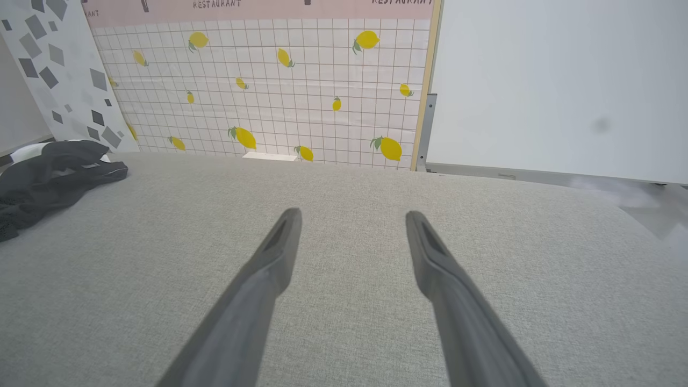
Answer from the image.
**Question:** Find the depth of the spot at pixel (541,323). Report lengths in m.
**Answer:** About 0.244 m from the camera.

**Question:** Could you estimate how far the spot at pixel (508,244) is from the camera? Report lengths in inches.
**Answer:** The spot at pixel (508,244) sits about 12.9 in away.

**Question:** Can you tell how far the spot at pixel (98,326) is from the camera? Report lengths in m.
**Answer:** About 0.238 m.

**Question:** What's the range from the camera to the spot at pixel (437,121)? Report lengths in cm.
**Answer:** About 106.4 cm.

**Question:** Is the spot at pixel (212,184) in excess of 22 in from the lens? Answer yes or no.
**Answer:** no

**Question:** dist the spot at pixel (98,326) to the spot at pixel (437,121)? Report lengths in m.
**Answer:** Estimated: 1.100 m.

